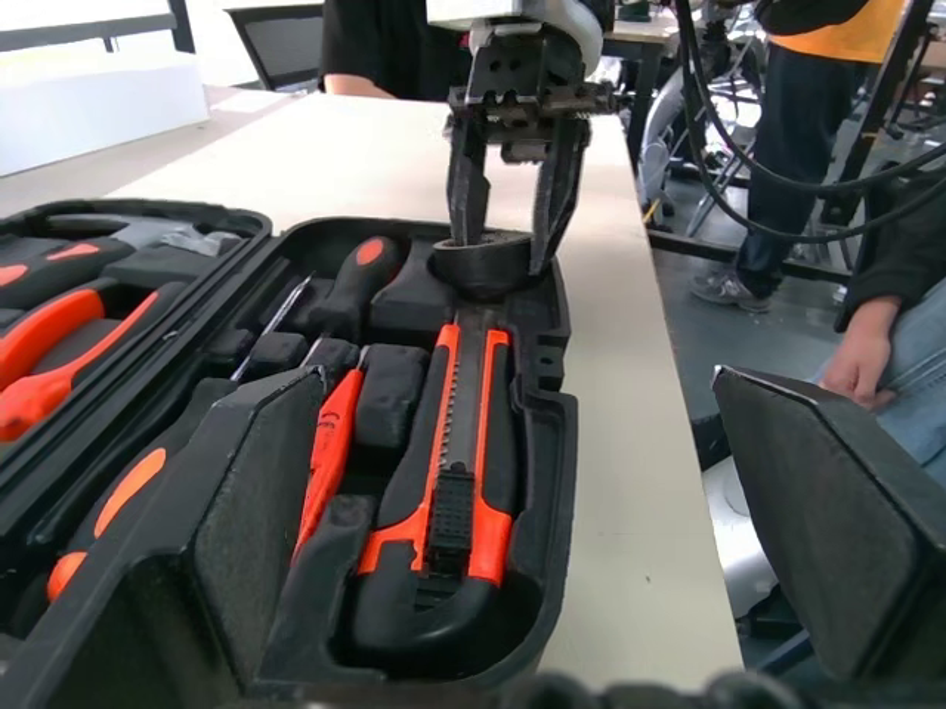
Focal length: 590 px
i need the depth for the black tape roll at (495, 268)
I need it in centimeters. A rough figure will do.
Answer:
Around 26 cm.
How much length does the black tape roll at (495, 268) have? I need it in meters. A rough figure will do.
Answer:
It comes to about 0.05 m.
